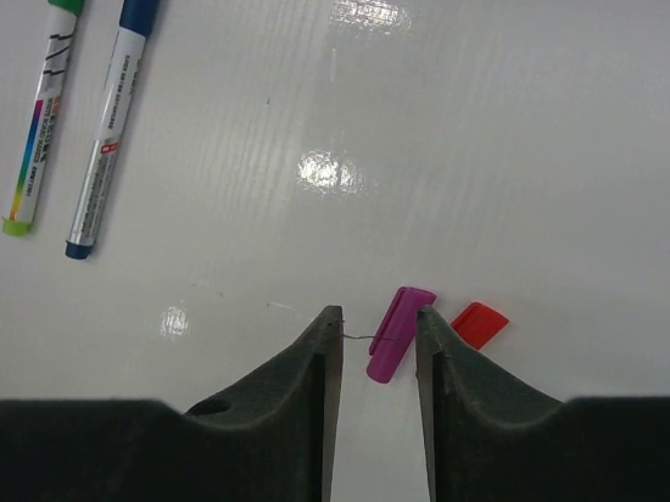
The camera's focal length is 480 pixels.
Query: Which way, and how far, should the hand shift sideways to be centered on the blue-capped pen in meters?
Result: 0.10 meters to the left
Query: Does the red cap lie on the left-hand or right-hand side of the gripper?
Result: right
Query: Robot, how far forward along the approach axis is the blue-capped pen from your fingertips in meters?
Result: about 0.12 meters
